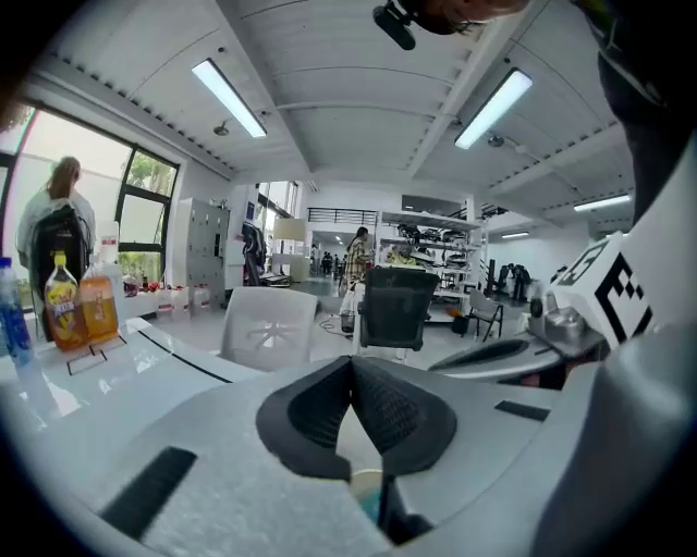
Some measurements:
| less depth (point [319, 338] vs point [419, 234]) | point [319, 338] |
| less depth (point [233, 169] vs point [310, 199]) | point [233, 169] |
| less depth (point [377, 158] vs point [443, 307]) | point [377, 158] |
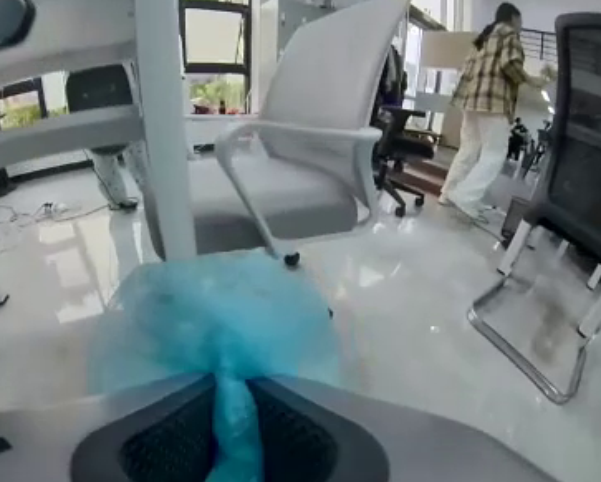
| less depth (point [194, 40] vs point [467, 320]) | point [467, 320] |
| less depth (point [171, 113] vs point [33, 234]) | point [171, 113] |
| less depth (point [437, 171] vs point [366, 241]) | point [366, 241] |
